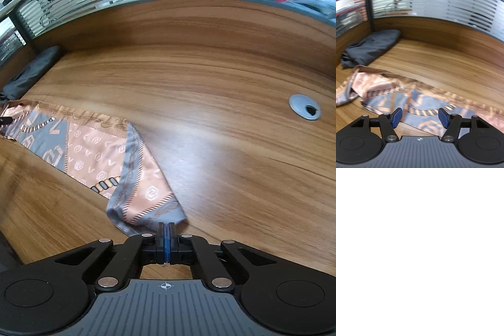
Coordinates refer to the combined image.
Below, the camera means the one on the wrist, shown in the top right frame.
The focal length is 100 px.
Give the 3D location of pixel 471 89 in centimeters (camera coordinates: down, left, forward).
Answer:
(1.7, -17.1, 28.7)

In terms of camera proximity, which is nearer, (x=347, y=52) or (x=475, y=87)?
(x=475, y=87)

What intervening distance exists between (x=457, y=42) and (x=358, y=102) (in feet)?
1.59

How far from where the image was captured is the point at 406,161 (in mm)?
38

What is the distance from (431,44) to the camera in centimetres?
46.4

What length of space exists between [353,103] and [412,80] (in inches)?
7.98

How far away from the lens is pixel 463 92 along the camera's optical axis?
0.28m

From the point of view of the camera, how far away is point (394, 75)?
0.31 metres

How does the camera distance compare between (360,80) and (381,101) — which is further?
(360,80)

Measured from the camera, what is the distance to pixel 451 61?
0.38 meters

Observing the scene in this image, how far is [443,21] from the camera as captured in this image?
0.37 meters

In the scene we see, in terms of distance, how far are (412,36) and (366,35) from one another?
29.9cm

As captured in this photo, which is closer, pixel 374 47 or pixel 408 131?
pixel 408 131

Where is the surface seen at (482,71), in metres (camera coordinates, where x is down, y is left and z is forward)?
(-0.057, -0.273, 0.351)

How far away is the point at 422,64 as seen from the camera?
1.171 feet

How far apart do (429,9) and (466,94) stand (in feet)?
1.33

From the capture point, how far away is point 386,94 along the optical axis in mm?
266
